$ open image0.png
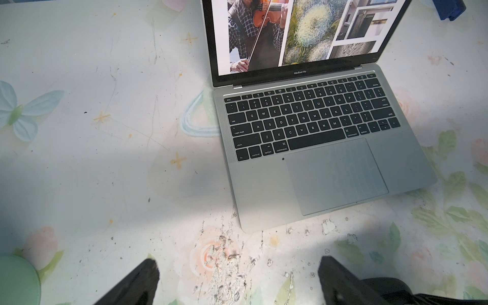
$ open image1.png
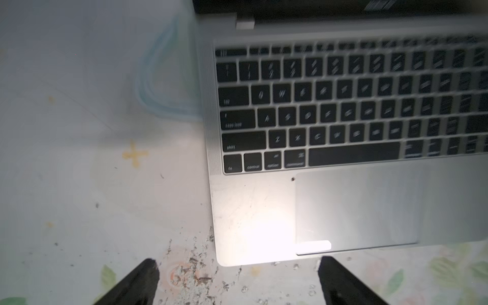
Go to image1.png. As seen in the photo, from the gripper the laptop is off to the right.
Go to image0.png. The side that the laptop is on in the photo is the right.
